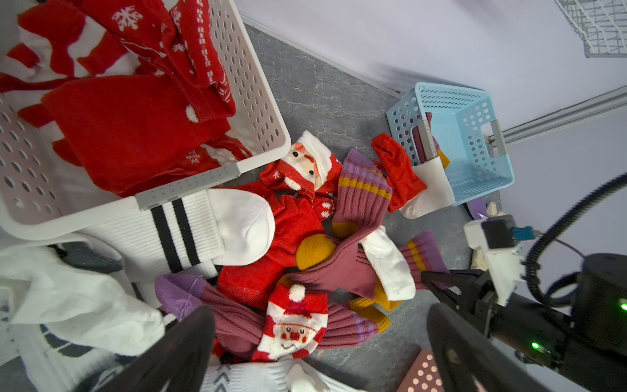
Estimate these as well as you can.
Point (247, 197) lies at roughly 0.240 m from the camera.
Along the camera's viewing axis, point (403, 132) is 0.418 m out.
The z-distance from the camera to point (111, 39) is 0.191 m.
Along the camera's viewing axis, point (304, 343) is 0.246 m out.
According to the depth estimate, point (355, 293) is 0.305 m from the camera.
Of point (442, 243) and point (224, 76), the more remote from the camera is point (442, 243).
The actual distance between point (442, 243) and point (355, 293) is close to 0.267 m.
